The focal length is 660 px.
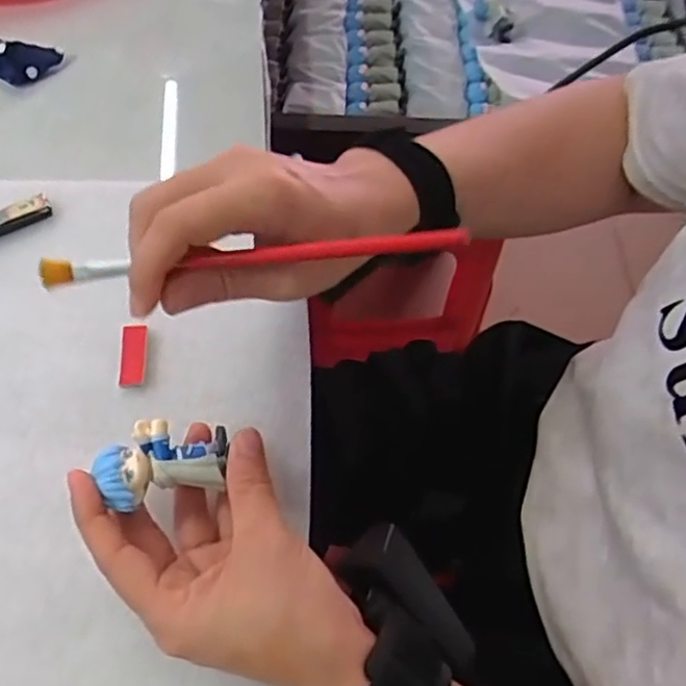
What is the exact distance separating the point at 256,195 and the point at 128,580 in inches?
6.31

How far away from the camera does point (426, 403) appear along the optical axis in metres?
0.563

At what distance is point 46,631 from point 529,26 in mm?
729

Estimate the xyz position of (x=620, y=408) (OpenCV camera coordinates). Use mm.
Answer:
(123, 28, 310)

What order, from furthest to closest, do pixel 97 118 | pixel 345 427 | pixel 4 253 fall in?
pixel 345 427 → pixel 97 118 → pixel 4 253

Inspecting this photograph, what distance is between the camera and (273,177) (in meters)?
0.250

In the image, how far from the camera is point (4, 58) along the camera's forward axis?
0.422 meters

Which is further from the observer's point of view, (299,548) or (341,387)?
(341,387)

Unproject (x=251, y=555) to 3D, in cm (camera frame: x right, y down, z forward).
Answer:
(-3.7, 8.4, 26.8)

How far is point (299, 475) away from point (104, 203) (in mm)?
205

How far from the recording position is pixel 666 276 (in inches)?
12.44

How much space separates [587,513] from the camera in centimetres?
36.5

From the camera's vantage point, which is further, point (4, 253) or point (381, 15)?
point (381, 15)

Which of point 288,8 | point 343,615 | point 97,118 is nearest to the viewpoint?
point 343,615

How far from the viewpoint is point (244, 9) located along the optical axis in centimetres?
48.0

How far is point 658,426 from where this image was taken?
28.6 centimetres

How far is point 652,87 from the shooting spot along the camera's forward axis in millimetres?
342

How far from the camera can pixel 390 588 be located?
0.317 m

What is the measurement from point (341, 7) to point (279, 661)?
0.700 m

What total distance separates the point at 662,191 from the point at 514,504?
0.253 meters

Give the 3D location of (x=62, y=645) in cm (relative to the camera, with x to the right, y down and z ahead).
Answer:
(-12.7, 13.7, 29.9)

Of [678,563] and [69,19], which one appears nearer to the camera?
[678,563]

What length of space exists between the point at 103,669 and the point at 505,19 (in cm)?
70.7
